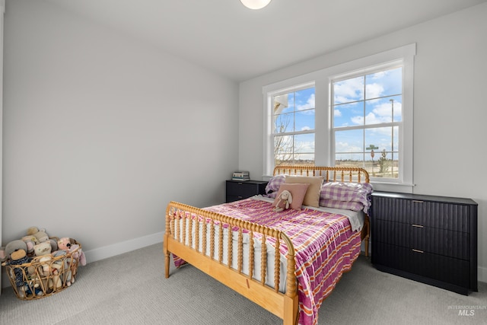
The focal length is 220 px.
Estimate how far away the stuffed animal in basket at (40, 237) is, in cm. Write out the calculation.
Edges: (22, 239), (58, 239)
Actual size ≈ 35.8 cm
Apparent size = 58 - 22 = 36 px
Distance = focal length × actual size / apparent size = 220 × 35.8 / 36 = 218.8 cm
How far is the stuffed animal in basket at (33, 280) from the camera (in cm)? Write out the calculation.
Edges: (26, 266), (35, 296)
Actual size ≈ 27.2 cm
Apparent size = √((35 - 26)² + (296 - 266)²) = 31 px
Distance = focal length × actual size / apparent size = 220 × 27.2 / 31 = 193.0 cm
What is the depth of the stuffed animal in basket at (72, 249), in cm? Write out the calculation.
Edges: (58, 240), (86, 261)
Actual size ≈ 36.0 cm
Apparent size = √((86 - 58)² + (261 - 240)²) = 35 px
Distance = focal length × actual size / apparent size = 220 × 36.0 / 35 = 226.3 cm
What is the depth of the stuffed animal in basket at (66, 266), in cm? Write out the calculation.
Edges: (57, 250), (73, 283)
Actual size ≈ 34.6 cm
Apparent size = √((73 - 57)² + (283 - 250)²) = 37 px
Distance = focal length × actual size / apparent size = 220 × 34.6 / 37 = 205.7 cm
